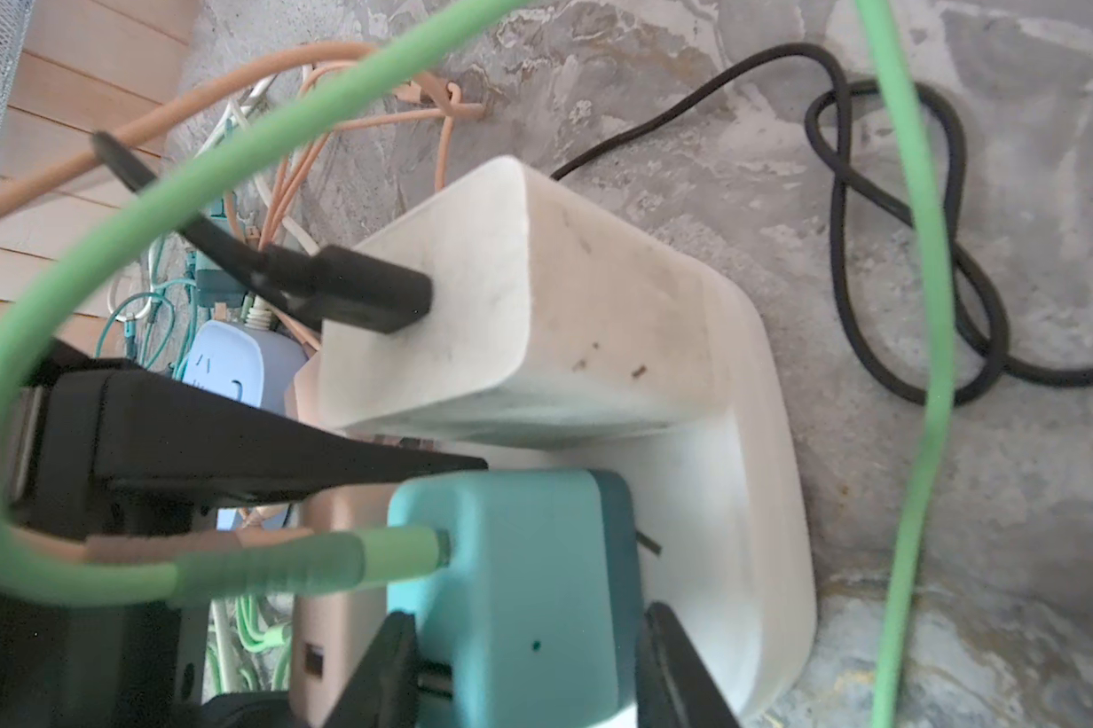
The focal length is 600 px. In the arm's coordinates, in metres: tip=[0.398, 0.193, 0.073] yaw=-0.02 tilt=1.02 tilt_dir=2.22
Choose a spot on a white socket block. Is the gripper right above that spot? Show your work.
White socket block: at (744, 520)
Going straight down, the gripper lands at: (508, 643)
Offset right in the image ≈ 0.024 m
Offset up in the image ≈ 0.016 m
Image right, in the arm's axes = (cos(yaw), sin(yaw)) = (cos(-0.02), sin(-0.02)) = (1.000, -0.020)
Image up, in the arm's axes = (-sin(yaw), cos(yaw)) = (0.020, 1.000)
Move = offset right × image right + offset up × image up = 0.024 × (1.000, -0.020) + 0.016 × (0.020, 1.000) = (0.024, 0.016) m
Target = tip + move = (0.398, 0.193) + (0.024, 0.016) = (0.422, 0.209) m
Distance to move = √(0.024² + 0.016²) = 0.029 m
Lined up (within 0.02 m)? 0.029 ≥ 0.02, so no
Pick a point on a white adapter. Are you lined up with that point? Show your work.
White adapter: at (514, 298)
Going straight down, the gripper lands at: (508, 643)
Offset right in the image ≈ 0.023 m
Offset up in the image ≈ 0.044 m
Image right, in the arm's axes = (cos(yaw), sin(yaw)) = (cos(-0.02), sin(-0.02)) = (1.000, -0.020)
Image up, in the arm's axes = (-sin(yaw), cos(yaw)) = (0.020, 1.000)
Move = offset right × image right + offset up × image up = 0.023 × (1.000, -0.020) + 0.044 × (0.020, 1.000) = (0.024, 0.044) m
Target = tip + move = (0.398, 0.193) + (0.024, 0.044) = (0.422, 0.237) m
Distance to move = √(0.024² + 0.044²) = 0.050 m
Lined up (within 0.02 m)? 0.050 ≥ 0.02, so no
